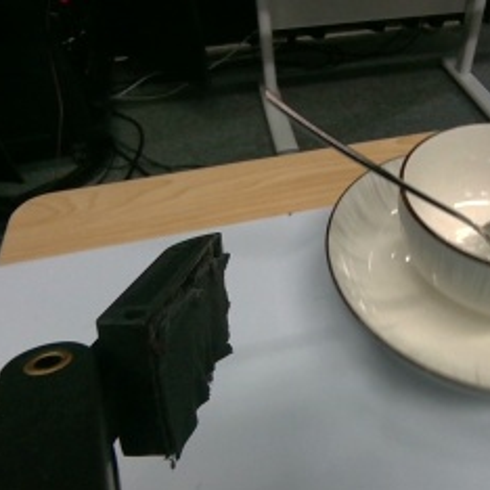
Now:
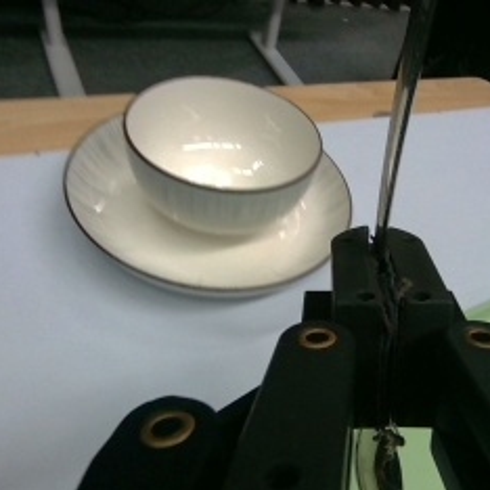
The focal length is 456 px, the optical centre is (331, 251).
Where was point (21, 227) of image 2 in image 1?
[281, 296]
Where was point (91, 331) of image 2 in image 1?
[357, 428]
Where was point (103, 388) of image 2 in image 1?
out of view
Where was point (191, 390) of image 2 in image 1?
out of view
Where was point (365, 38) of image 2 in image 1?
out of view
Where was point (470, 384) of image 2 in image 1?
on the gripper
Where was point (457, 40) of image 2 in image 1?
out of view
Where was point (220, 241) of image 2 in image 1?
out of view
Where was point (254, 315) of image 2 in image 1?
out of view
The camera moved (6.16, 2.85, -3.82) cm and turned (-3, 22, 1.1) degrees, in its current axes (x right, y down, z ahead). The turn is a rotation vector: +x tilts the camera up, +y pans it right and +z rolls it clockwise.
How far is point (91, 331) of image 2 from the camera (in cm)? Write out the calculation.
In image 1: (357, 428)
Lens distortion: small
Without the rotation = (357, 428) rotated by (3, -22, -1.1) degrees = (181, 410)
Disparity in x = 181 - 91 = 90 px
Pixels from centre = 181 - 331 = -150 px
Depth = (focal length * move right - pixels from centre * move ahead) / disparity = (456 * 6.16 - (-150) * (-3.82)) / 90 = (2808.96 - 573) / 90 = 2235.96 / 90 = 24.8 cm
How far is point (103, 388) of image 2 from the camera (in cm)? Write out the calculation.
In image 1: out of view, so can't triangulate
Depth: about 22.3 cm
